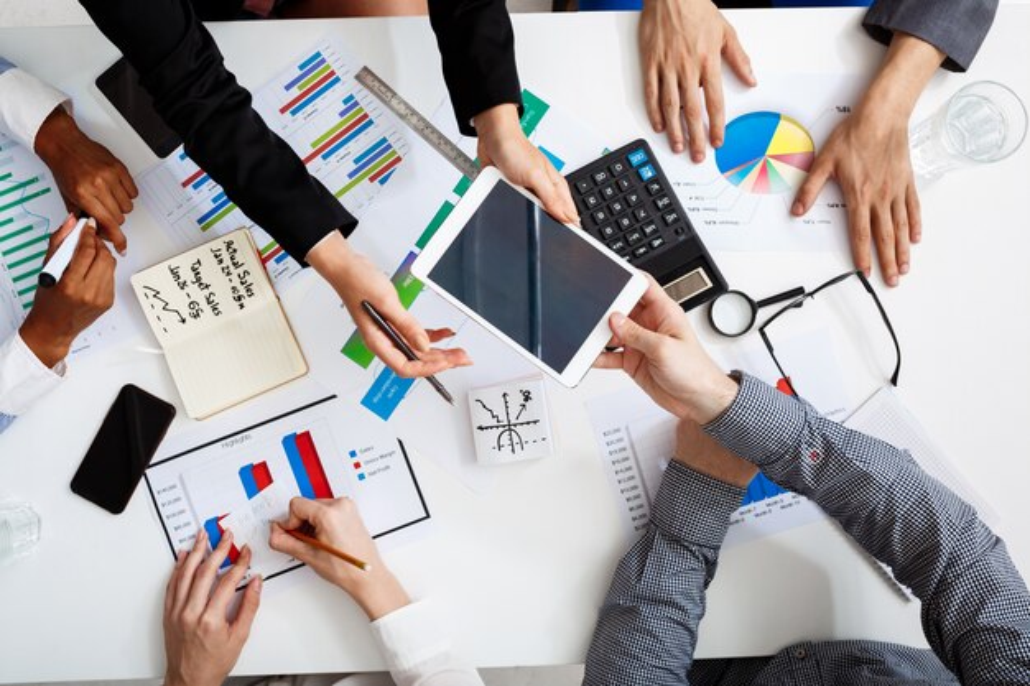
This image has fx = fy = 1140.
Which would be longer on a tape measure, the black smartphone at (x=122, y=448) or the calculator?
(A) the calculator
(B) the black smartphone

A

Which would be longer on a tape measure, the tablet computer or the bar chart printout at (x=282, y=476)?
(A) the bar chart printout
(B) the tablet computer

A

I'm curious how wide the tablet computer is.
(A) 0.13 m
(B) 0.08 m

A

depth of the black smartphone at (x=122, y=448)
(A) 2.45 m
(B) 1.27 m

B

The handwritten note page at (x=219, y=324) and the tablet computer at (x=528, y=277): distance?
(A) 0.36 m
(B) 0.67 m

A

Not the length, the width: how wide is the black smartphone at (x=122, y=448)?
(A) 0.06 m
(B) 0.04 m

A

